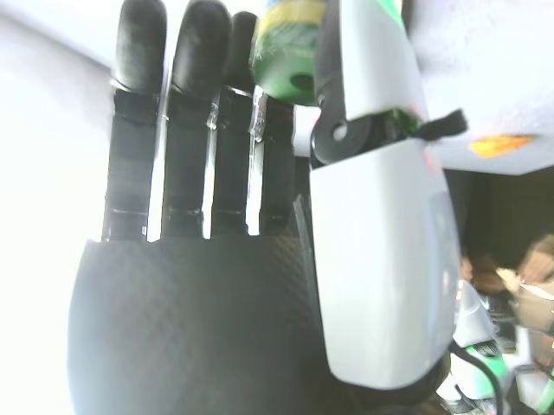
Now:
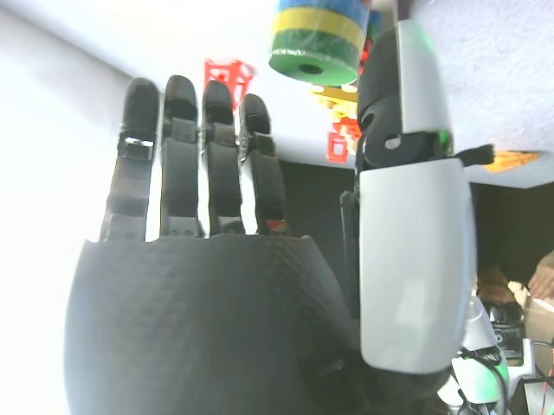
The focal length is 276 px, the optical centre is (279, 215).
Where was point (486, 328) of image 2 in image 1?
[481, 319]
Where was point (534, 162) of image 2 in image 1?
[528, 145]
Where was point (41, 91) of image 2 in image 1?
[11, 81]
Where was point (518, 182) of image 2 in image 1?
[512, 168]
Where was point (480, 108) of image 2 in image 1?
[472, 88]
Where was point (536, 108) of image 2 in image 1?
[530, 86]
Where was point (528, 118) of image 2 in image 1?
[522, 98]
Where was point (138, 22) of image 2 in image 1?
[107, 2]
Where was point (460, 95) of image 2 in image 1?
[451, 74]
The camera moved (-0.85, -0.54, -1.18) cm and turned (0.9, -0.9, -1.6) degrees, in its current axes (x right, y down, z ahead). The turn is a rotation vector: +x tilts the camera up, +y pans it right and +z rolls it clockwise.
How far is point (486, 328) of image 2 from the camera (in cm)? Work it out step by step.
Match in image 1: (481, 319)
Lens distortion: too large to triangulate
Depth ≈ 21.4 cm
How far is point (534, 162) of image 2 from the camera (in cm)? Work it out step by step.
Match in image 1: (528, 145)
Lens distortion: too large to triangulate
Depth ≈ 38.7 cm
